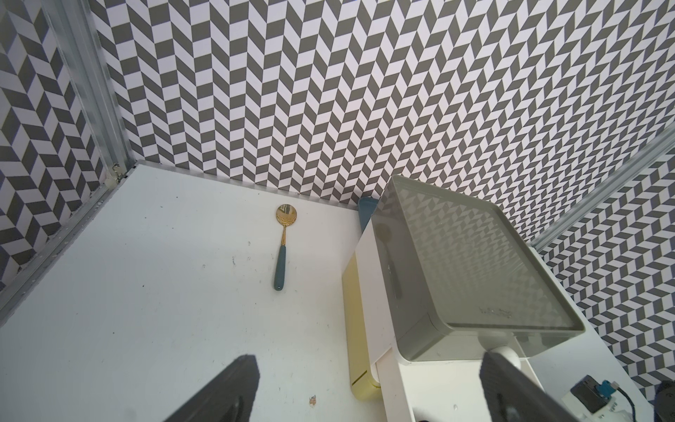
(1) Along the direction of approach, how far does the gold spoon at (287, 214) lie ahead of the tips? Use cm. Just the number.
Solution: 37.9
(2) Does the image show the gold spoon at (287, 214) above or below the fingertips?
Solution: Above.
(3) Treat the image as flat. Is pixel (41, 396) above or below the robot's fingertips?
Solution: Below.
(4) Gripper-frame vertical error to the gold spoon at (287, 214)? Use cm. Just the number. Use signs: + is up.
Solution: -11.3
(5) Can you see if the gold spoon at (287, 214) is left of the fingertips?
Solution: Yes.
